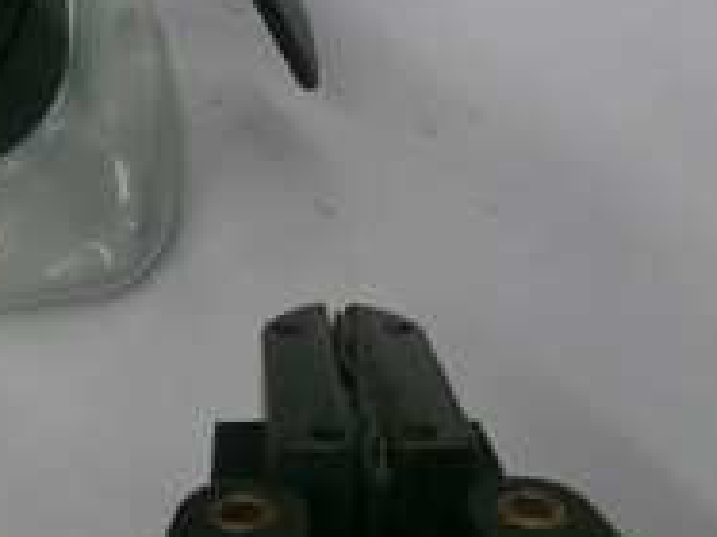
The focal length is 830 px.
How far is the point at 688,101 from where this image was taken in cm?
17.6

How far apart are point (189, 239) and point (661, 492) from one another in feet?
0.339

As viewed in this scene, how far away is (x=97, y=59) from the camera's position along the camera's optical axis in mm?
188

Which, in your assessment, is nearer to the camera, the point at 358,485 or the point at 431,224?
the point at 358,485

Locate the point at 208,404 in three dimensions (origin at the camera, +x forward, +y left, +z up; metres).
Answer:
(0.164, 0.030, -0.028)

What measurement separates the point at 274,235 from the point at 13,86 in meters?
0.079

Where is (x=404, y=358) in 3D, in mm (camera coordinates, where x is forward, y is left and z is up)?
(94, -5, -10)

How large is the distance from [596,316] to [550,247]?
1.6 cm

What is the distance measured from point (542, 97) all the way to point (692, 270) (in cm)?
4.5

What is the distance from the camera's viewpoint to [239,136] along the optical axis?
0.591 feet

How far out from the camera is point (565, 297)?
0.544ft

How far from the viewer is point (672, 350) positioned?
162mm

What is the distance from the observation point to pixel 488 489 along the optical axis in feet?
0.245

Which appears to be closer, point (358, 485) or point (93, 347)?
point (358, 485)

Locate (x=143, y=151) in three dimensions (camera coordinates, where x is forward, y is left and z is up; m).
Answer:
(0.180, 0.047, 0.026)

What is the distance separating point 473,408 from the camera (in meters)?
0.161

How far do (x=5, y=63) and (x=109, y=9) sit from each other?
0.103 m

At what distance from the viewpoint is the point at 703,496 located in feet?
0.504

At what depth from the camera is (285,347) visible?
9.8 centimetres

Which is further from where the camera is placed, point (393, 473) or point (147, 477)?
point (147, 477)
